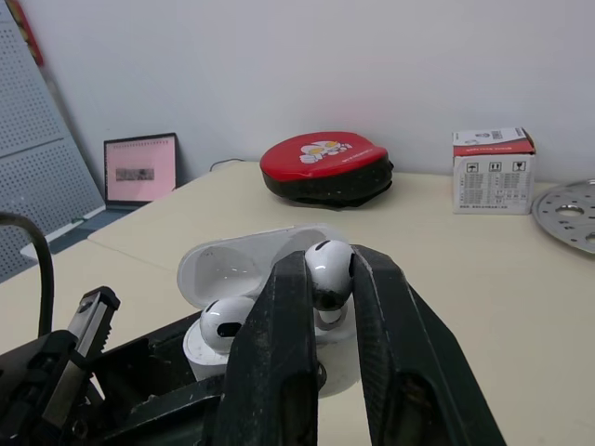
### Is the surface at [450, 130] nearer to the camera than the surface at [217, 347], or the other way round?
The surface at [217, 347]

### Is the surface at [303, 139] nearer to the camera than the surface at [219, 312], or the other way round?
The surface at [219, 312]

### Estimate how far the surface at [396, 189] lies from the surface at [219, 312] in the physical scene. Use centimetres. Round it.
Approximately 61 cm

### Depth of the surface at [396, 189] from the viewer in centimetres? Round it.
Approximately 67 cm

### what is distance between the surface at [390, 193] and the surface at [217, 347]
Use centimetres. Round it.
Approximately 60 cm

